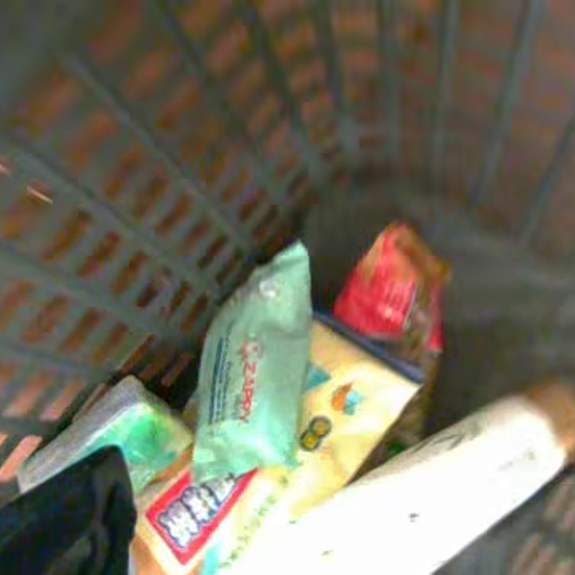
- Someone named the side of the yellow pack at pixel 352,401 that the green packet at pixel 251,376 is on and got it wrong. Which side did they name, right or left?
- right
- Which way would you flick the yellow pack at pixel 352,401, left or right from the camera's view, to widen its gap to the green packet at pixel 251,376?
- right
